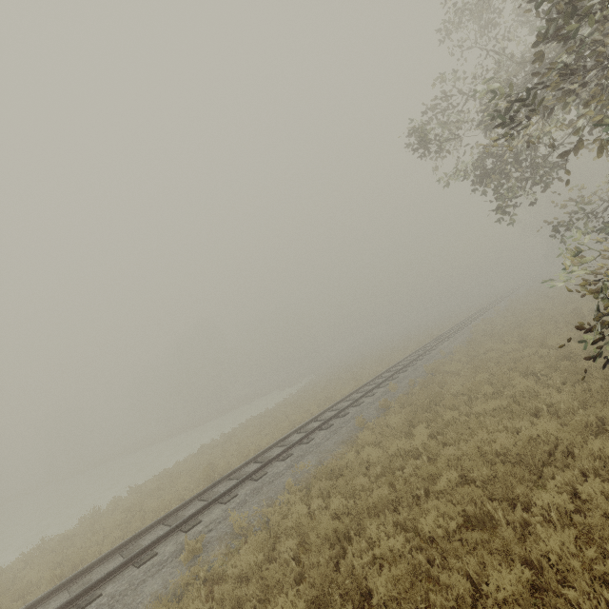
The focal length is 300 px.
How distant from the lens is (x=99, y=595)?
6.81m

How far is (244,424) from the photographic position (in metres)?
25.9

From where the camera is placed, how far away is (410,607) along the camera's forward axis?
4113 mm

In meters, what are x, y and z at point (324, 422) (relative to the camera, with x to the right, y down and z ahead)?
(0.89, 5.18, 13.31)

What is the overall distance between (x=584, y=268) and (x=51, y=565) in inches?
711

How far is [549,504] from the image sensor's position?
478 centimetres

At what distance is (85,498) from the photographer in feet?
93.3

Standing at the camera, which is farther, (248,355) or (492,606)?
(248,355)

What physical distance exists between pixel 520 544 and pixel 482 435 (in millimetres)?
3266

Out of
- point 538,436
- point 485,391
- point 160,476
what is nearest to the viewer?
point 538,436

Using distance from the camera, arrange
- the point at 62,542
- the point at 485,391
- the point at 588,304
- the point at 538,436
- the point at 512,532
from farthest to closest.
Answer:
the point at 588,304 → the point at 62,542 → the point at 485,391 → the point at 538,436 → the point at 512,532

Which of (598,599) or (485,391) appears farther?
(485,391)

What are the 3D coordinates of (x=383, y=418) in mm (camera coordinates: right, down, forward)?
(3023, 4379, 11727)

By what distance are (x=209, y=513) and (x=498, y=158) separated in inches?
571
